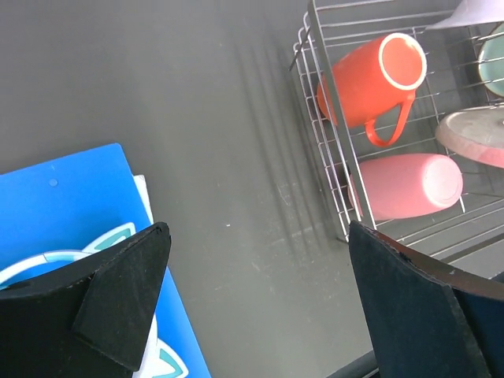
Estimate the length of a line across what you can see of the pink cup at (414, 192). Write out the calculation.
Physical size ≈ 6.4 cm
Edges: (407, 154), (419, 215)
Size in the image = √((419 - 407)² + (215 - 154)²) = 62 px
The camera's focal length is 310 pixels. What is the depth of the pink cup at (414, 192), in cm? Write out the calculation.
Distance = focal length × physical size / size in the image = 310 × 6.4 / 62 = 32.0 cm
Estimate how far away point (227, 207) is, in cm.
37.0
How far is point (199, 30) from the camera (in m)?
0.377
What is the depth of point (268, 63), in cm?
39.9
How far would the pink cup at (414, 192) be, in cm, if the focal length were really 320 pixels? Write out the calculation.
Distance = focal length × physical size / size in the image = 320 × 6.4 / 62 = 33.0 cm
